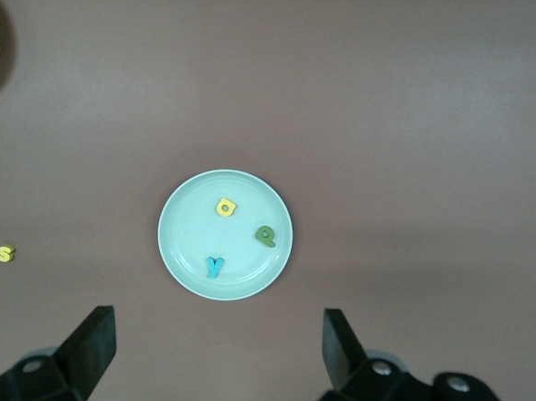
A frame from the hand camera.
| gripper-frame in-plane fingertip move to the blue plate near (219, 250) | 25 millimetres to the left, 81 millimetres down |
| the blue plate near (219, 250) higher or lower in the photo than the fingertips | higher |
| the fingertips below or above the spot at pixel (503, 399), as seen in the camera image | above |
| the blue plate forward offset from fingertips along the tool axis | 375 millimetres |
